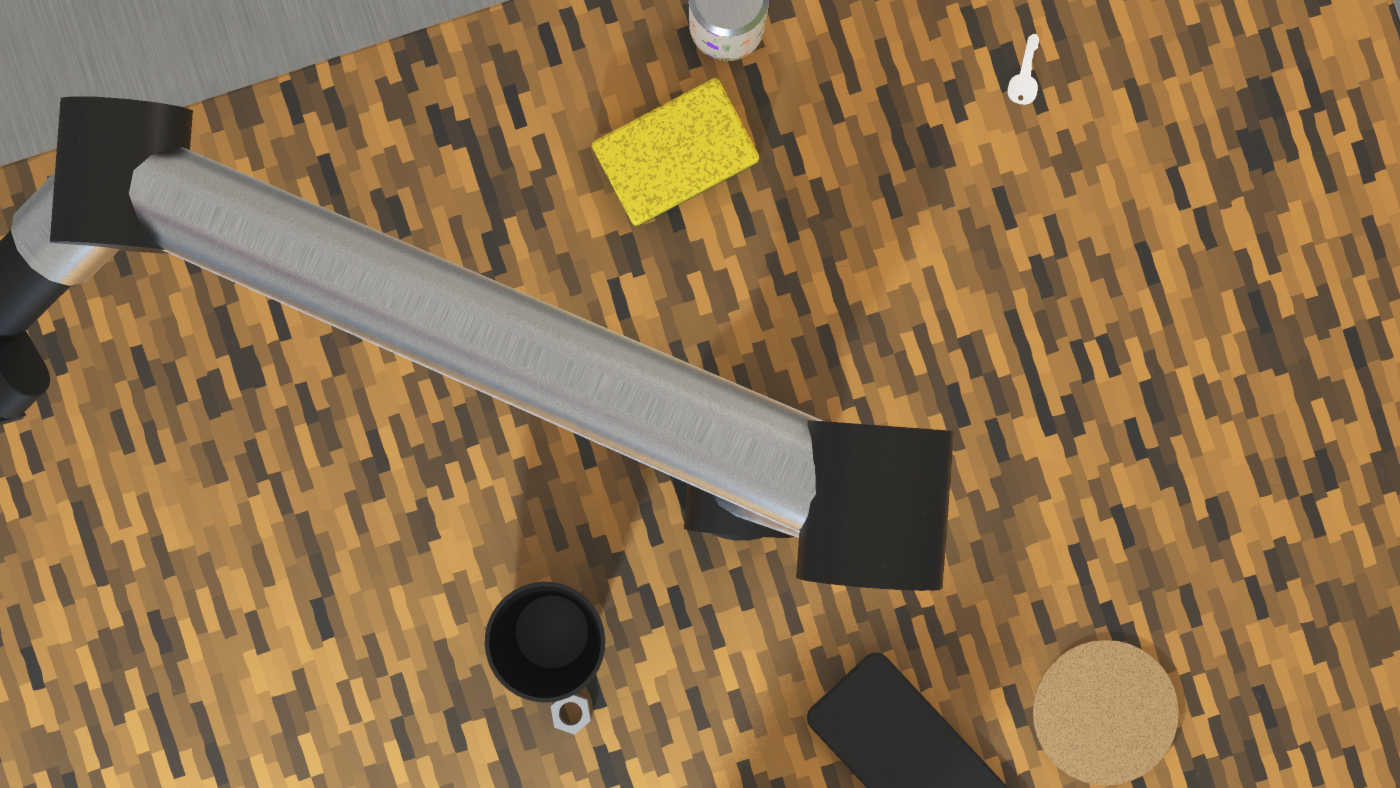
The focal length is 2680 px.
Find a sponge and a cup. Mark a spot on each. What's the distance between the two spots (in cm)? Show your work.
Sponge: at (675, 152), depth ≈ 185.6 cm
Cup: at (545, 642), depth ≈ 187.6 cm
Difference across the image ≈ 35.3 cm
Depth difference = 187.6 − 185.6 = 2.0 cm
Total distance = √(difference across the image² + depth difference²) = √(35.3² + 2.0²) = 35.4 cm
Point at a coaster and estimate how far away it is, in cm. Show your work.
Position in the image: (1105, 712)
Opposite edges: (1033, 712), (1178, 712)
Apparent size = 1178 − 1033 = 145 px
Actual size ≈ 10.2 cm
Distance = focal length × actual size ÷ apparent size = 2680 × 10.2 ÷ 145 = 188.5 cm
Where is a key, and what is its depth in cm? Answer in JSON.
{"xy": [1024, 78], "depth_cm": 187.9}
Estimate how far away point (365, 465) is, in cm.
188.0
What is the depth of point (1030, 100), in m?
1.88
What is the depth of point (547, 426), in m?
1.88
